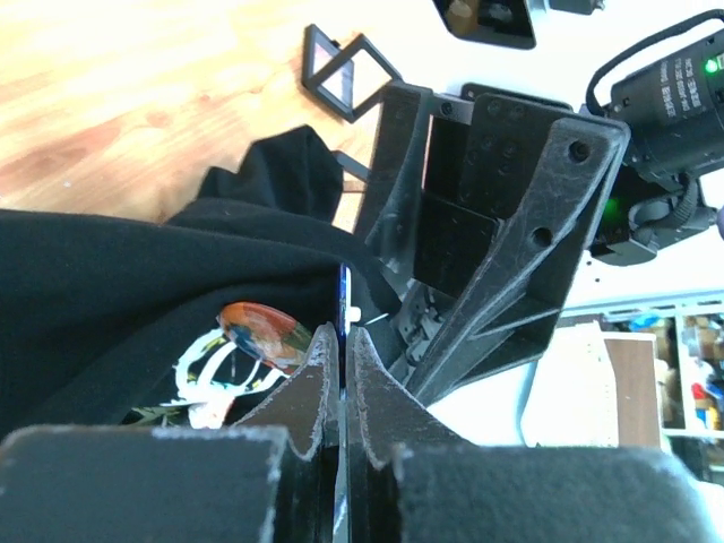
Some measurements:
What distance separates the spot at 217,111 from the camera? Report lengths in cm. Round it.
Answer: About 37 centimeters.
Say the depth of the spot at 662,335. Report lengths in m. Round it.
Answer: About 4.54 meters.
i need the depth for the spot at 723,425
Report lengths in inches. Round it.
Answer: About 155 inches.
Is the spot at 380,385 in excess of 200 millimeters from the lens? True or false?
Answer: False.
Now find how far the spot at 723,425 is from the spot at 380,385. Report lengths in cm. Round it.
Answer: About 497 centimeters.
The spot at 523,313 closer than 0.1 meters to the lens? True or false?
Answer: False.
